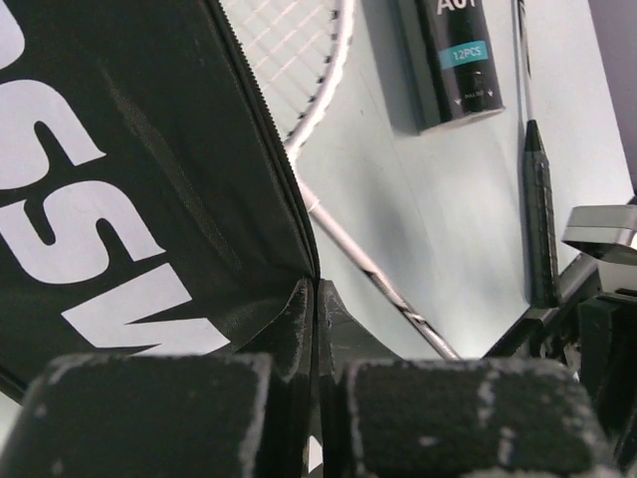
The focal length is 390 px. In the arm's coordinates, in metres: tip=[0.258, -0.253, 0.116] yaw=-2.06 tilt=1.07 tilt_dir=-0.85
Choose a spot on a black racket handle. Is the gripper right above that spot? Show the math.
Black racket handle: pixel (535, 174)
Going straight down, the gripper lands at: (225, 283)
Offset right in the image: about 0.325 m
Offset up in the image: about 0.106 m
Image right, in the arm's axes = (cos(yaw), sin(yaw)) = (cos(-2.06), sin(-2.06)) = (-0.470, -0.883)
Image up, in the arm's axes = (-sin(yaw), cos(yaw)) = (0.883, -0.470)
Move = offset right * image right + offset up * image up = 0.325 * (-0.470, -0.883) + 0.106 * (0.883, -0.470) = (-0.059, -0.337) m
Target = tip + move = (0.258, -0.253) + (-0.059, -0.337) = (0.199, -0.590) m
Distance to move = sqrt((-0.059)^2 + (-0.337)^2) = 0.342 m
Lined up (within 0.02 m)? 0.342 >= 0.02, so no
